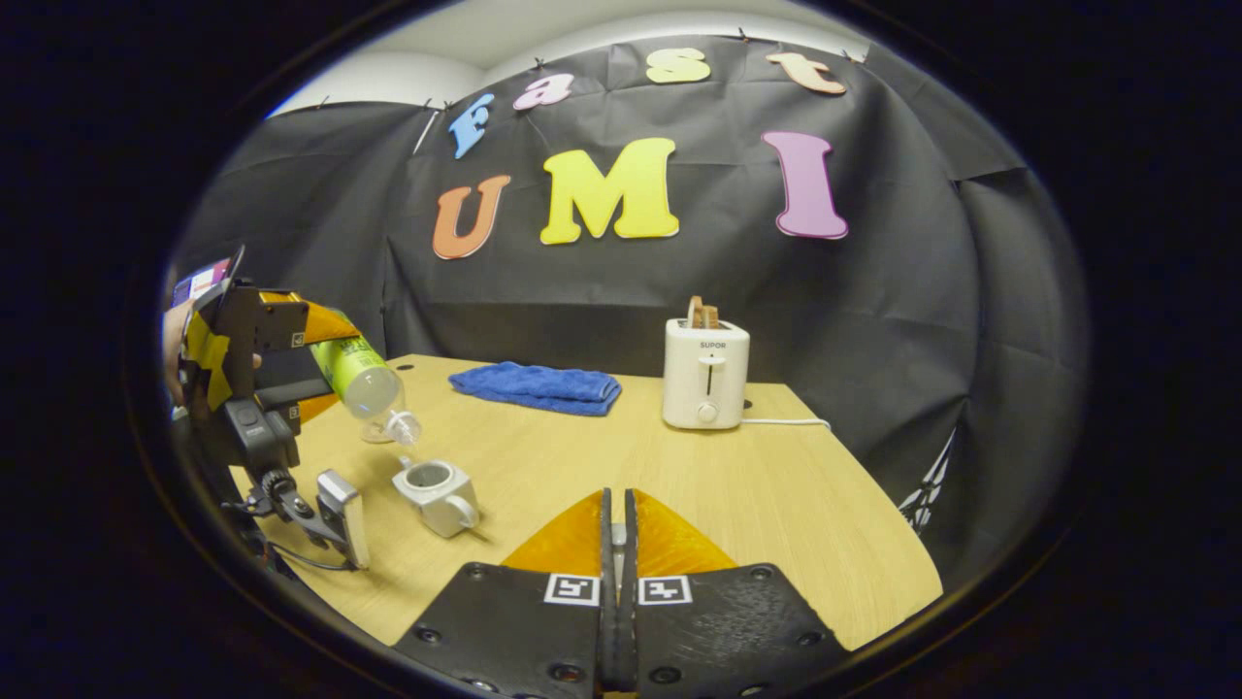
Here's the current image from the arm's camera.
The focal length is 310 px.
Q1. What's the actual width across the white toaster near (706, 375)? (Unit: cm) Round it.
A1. Best guess: 12 cm.

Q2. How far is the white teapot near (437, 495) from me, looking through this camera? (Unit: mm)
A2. Around 180 mm.

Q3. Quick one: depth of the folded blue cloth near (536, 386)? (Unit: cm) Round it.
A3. The depth is 56 cm.

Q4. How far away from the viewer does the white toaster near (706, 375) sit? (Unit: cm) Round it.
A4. It's roughly 41 cm from the lens.

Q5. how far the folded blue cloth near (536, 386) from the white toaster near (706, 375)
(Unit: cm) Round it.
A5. 32 cm

